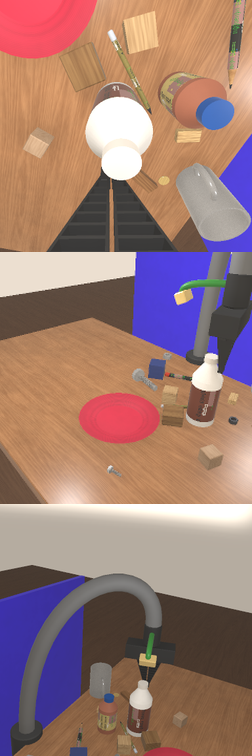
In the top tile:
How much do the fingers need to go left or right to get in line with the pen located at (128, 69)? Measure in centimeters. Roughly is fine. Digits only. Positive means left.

-3

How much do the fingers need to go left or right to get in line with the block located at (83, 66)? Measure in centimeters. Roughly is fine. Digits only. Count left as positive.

4

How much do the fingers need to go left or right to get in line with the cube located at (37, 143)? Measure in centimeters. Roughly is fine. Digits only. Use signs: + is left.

12

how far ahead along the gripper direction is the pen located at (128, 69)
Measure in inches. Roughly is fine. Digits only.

5

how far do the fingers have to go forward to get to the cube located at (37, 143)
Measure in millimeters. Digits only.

114

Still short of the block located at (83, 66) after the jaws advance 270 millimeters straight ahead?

No.

